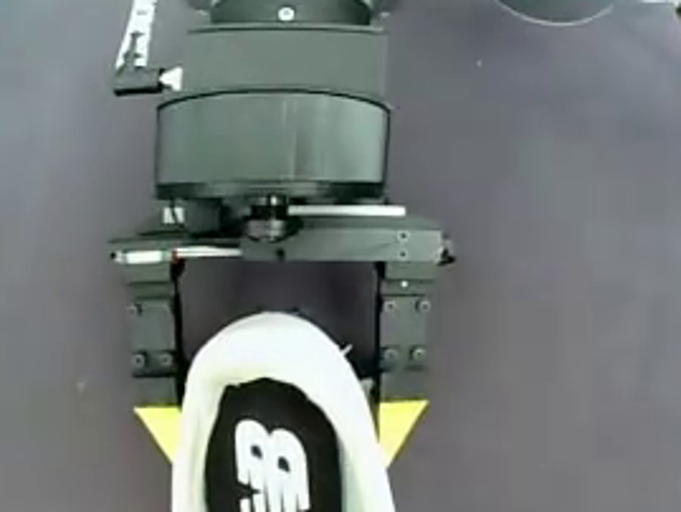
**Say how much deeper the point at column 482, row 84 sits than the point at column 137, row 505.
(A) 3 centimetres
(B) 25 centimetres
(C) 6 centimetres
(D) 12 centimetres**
(D) 12 centimetres

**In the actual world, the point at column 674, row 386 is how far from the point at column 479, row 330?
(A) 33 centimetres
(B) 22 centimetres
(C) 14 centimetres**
(C) 14 centimetres

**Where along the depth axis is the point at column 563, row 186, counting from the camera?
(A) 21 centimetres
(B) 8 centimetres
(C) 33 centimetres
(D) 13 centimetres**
(C) 33 centimetres

